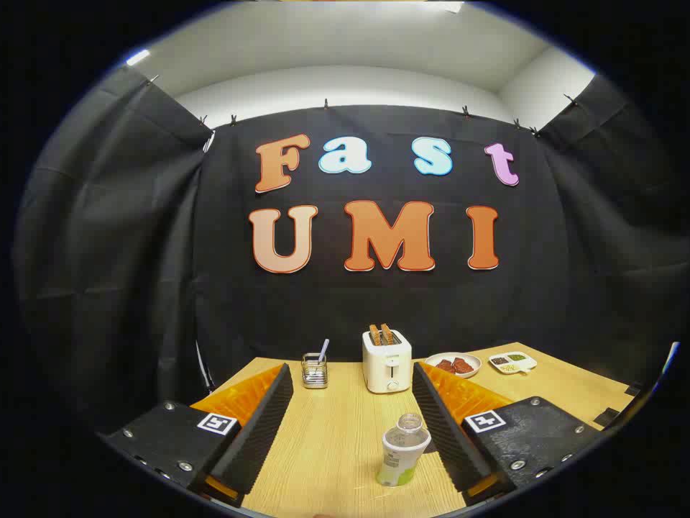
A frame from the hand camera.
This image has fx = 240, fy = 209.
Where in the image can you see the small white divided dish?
(512,361)
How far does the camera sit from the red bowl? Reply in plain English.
I can't find the red bowl in this picture.
